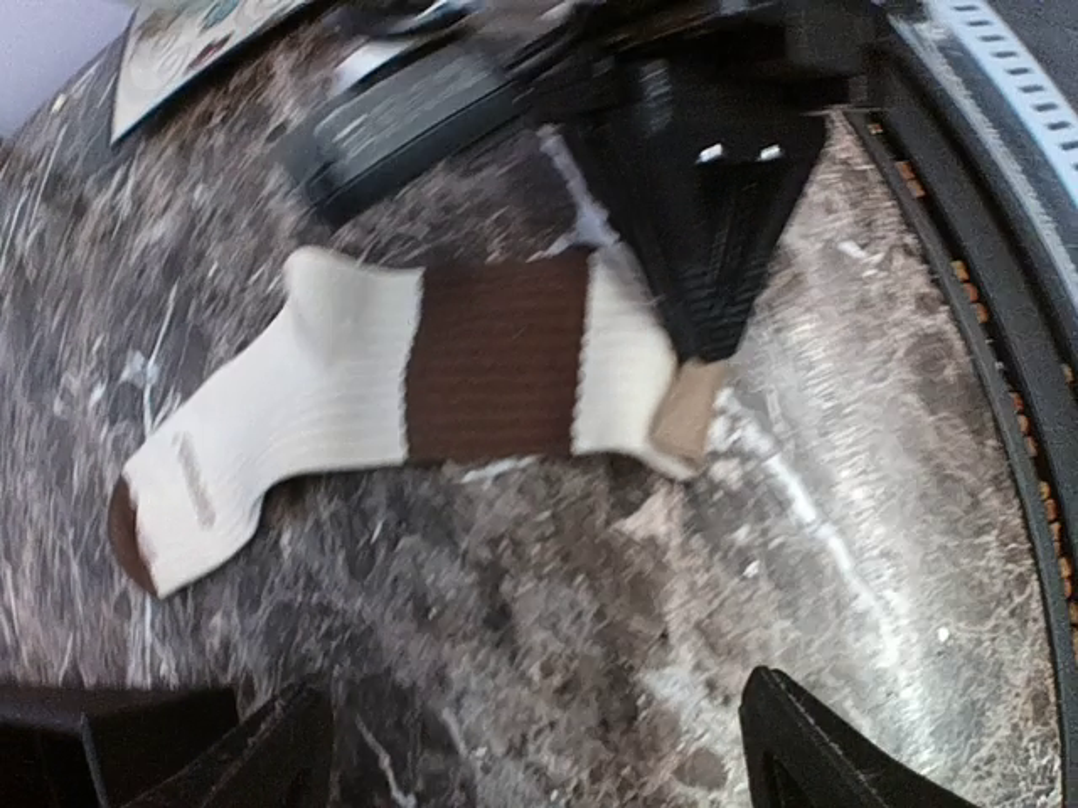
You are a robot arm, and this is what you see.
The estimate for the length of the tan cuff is three centimetres.
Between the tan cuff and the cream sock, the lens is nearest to the tan cuff.
